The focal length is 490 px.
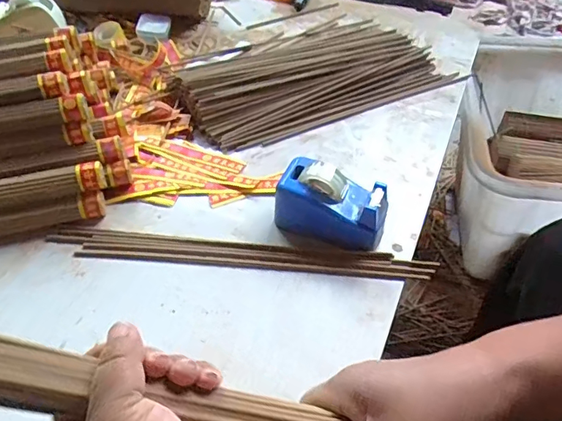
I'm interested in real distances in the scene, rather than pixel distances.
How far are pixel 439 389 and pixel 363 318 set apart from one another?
15.4 centimetres

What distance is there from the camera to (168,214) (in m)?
0.482

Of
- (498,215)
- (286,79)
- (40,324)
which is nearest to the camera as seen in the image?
(40,324)

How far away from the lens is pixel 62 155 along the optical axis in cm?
48.1

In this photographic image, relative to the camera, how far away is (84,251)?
1.466 feet

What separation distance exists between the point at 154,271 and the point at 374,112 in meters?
0.324

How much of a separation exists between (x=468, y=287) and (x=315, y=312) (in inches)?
24.57

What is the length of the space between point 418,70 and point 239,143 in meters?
0.264

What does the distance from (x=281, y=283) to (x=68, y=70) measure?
12.42 inches

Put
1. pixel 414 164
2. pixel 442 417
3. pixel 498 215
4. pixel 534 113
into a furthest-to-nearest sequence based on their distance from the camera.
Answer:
pixel 534 113
pixel 498 215
pixel 414 164
pixel 442 417

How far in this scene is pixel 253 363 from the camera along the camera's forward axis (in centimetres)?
37.4

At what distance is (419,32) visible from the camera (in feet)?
2.439

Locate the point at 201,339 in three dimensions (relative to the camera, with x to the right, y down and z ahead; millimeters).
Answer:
(-63, 102, 386)

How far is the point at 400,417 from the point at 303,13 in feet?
2.268

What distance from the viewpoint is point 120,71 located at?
650mm

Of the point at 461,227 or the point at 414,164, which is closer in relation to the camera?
the point at 414,164

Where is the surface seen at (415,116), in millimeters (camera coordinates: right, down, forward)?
(163, -114, 590)

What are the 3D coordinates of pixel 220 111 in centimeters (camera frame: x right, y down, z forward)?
(-7.0, -11.4, 56.4)

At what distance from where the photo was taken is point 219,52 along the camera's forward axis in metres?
0.686

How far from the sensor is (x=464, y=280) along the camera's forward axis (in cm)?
93.6

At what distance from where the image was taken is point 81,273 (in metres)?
0.432

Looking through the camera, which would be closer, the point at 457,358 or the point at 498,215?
the point at 457,358

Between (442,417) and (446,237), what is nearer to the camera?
(442,417)
